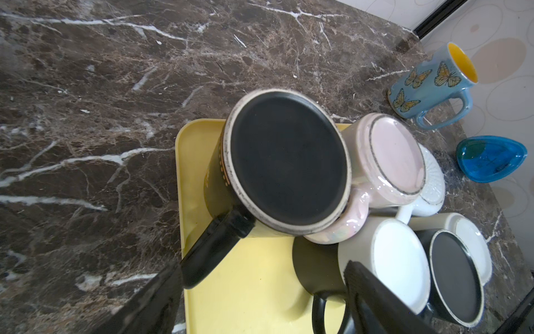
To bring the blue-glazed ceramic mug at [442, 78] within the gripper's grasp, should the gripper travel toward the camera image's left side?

No

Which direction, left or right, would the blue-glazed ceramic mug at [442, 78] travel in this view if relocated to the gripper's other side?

Left

